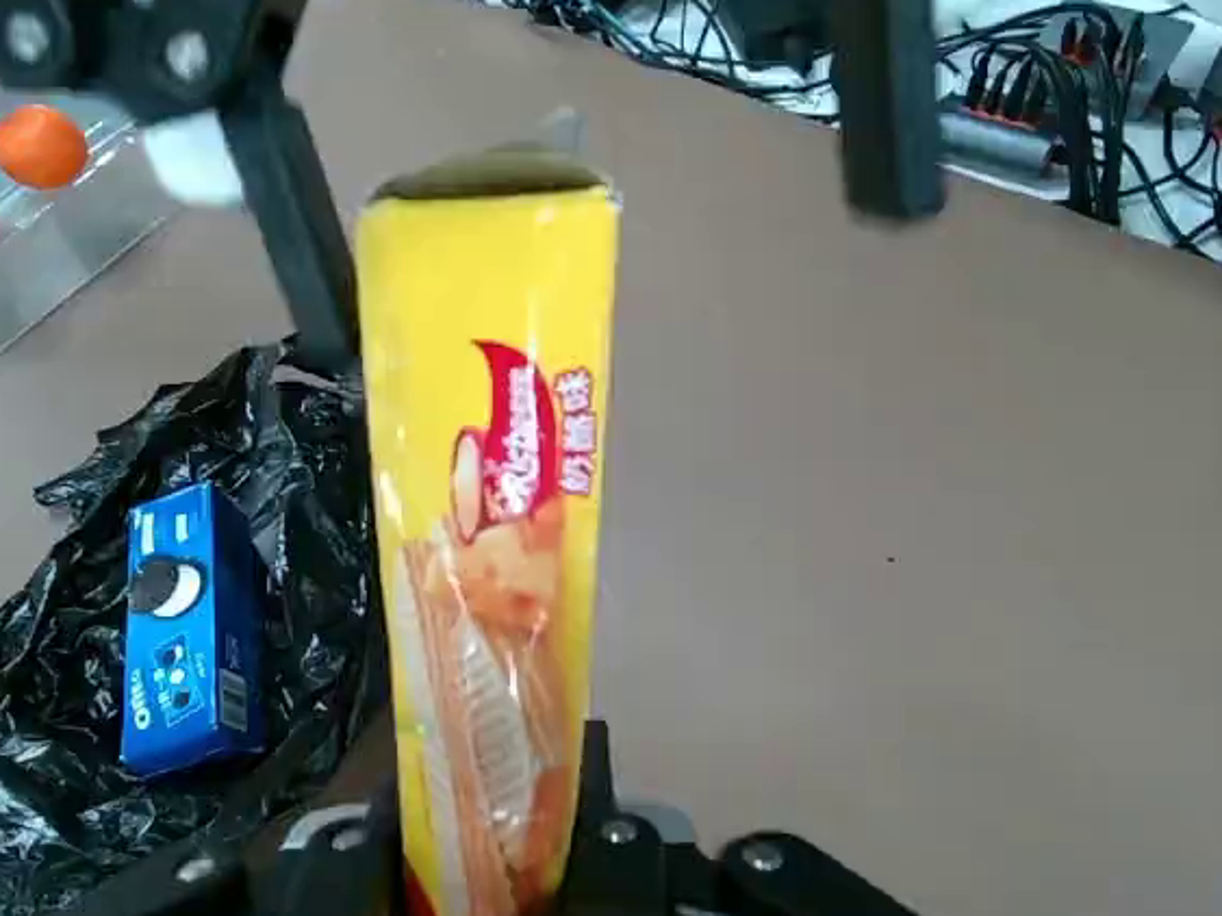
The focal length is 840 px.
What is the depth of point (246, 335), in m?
0.717
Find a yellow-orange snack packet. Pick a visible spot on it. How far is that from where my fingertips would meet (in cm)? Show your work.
Where the fingertips would meet: pixel (510, 758), depth ≈ 15.6 cm
Yellow-orange snack packet: pixel (482, 252), depth ≈ 8.4 cm
Forward = object depth − fingertip depth = 8.4 − 15.6 = -7.2 cm
Right of the fingertips ≈ 0.1 cm
Down from the fingertips ≈ -7.6 cm
Total distance = √(forward² + right² + down²) = √((-7.2)² + 0.1² + (-7.6)²) = 10.5 cm
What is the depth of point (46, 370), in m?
0.757
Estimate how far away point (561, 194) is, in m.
0.082
